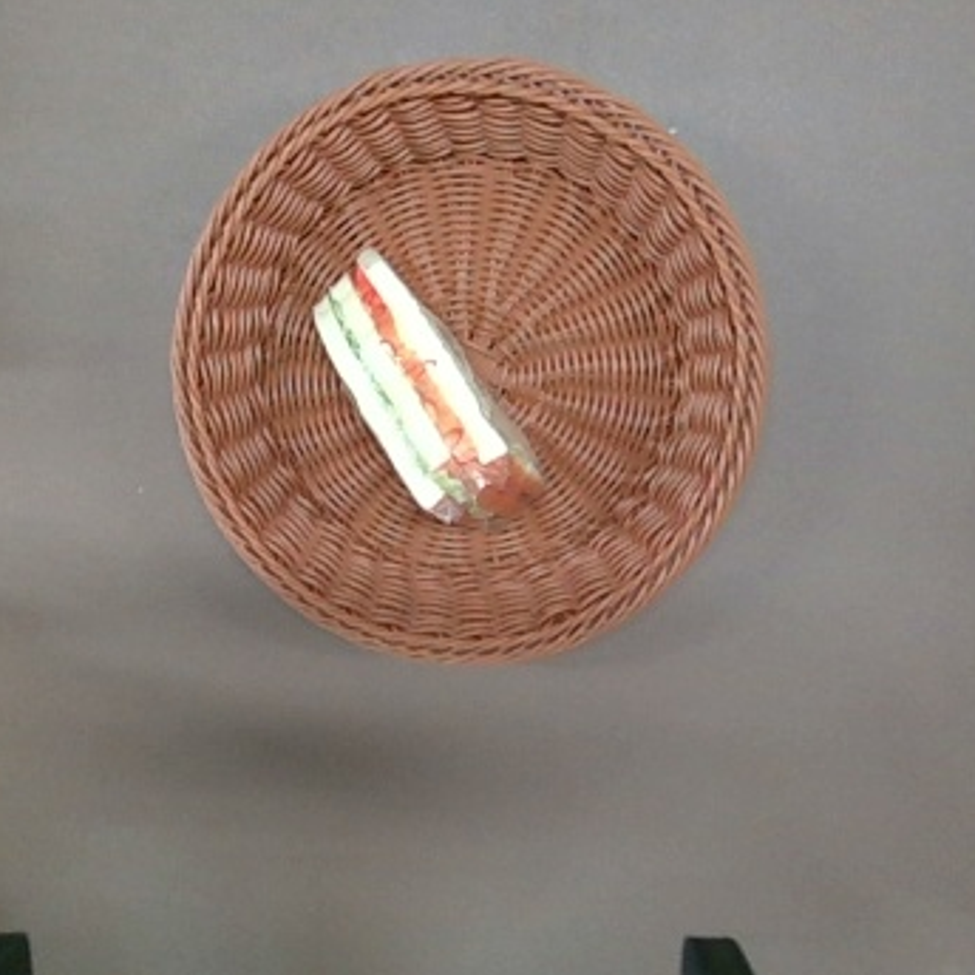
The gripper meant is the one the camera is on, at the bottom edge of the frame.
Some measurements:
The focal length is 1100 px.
Q1. Which way, and how far, should the hand shift sideways to be centered on the sandwich at (418, 384) (m)?
A1. right by 0.001 m

Q2. Hand frame: the sandwich at (418, 384)'s up/down offset from the tool axis (m)?
A2. up by 0.093 m

Q3. I need the approach-axis distance from the fingertips to the sandwich at (418, 384). (in m)
A3. 0.354 m

